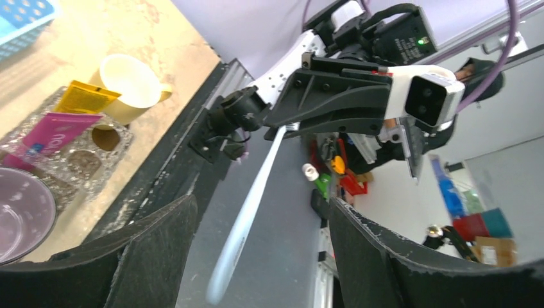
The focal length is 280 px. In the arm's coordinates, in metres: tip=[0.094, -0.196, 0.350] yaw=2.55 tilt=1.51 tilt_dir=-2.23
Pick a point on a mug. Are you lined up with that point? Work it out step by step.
Mug: at (123, 75)
Where the gripper would land, going straight down: (49, 285)
Error right in the image ≈ -0.051 m (as if seen from straight overhead; perspective puts the point's pixel right of the landing spot)
Error up in the image ≈ 0.245 m
Image right, in the arm's axes = (cos(yaw), sin(yaw)) = (cos(2.55), sin(2.55)) = (-0.830, 0.558)
Image up, in the arm's axes = (-sin(yaw), cos(yaw)) = (-0.558, -0.830)
Move = error right × image right + error up × image up = -0.051 × (-0.830, 0.558) + 0.245 × (-0.558, -0.830) = (-0.094, -0.232) m
Goal = tip + move = (0.094, -0.196) + (-0.094, -0.232) = (0.000, -0.428) m
Length of the move = √((-0.094)² + (-0.232)²) = 0.250 m
Lined up (within 0.02 m)? 0.250 ≥ 0.02, so no
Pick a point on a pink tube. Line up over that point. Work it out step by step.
Pink tube: at (61, 126)
Where the gripper would land, going straight down: (49, 285)
Error right in the image ≈ -0.082 m (as if seen from straight overhead; perspective puts the point's pixel right of the landing spot)
Error up in the image ≈ 0.104 m
Image right, in the arm's axes = (cos(yaw), sin(yaw)) = (cos(2.55), sin(2.55)) = (-0.830, 0.558)
Image up, in the arm's axes = (-sin(yaw), cos(yaw)) = (-0.558, -0.830)
Move = error right × image right + error up × image up = -0.082 × (-0.830, 0.558) + 0.104 × (-0.558, -0.830) = (0.010, -0.132) m
Goal = tip + move = (0.094, -0.196) + (0.010, -0.132) = (0.104, -0.328) m
Length of the move = √(0.010² + (-0.132)²) = 0.132 m
Already lined up (within 0.02 m)? 0.132 ≥ 0.02, so no
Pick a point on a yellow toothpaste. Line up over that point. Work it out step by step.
Yellow toothpaste: at (85, 99)
Where the gripper would land, going straight down: (49, 285)
Error right in the image ≈ -0.077 m (as if seen from straight overhead; perspective puts the point's pixel right of the landing spot)
Error up in the image ≈ 0.146 m
Image right, in the arm's axes = (cos(yaw), sin(yaw)) = (cos(2.55), sin(2.55)) = (-0.830, 0.558)
Image up, in the arm's axes = (-sin(yaw), cos(yaw)) = (-0.558, -0.830)
Move = error right × image right + error up × image up = -0.077 × (-0.830, 0.558) + 0.146 × (-0.558, -0.830) = (-0.018, -0.164) m
Goal = tip + move = (0.094, -0.196) + (-0.018, -0.164) = (0.076, -0.360) m
Length of the move = √((-0.018)² + (-0.164)²) = 0.165 m
Already lined up (within 0.02 m)? 0.165 ≥ 0.02, so no
